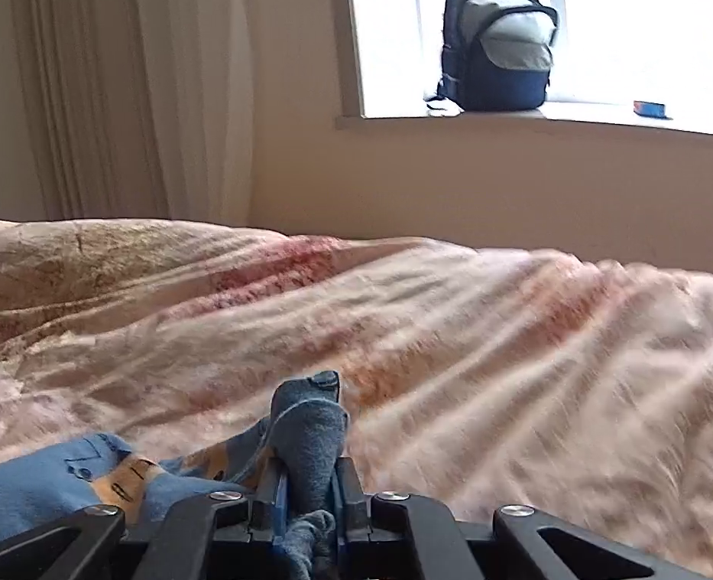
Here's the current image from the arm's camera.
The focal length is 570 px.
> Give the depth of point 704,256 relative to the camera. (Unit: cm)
Roughly 144 cm
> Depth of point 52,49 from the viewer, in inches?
Roughly 74 in
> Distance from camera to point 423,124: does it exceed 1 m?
Yep
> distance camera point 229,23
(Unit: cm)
Roughly 163 cm
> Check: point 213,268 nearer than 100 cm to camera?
Yep
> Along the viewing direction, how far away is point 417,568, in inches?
Roughly 3 in
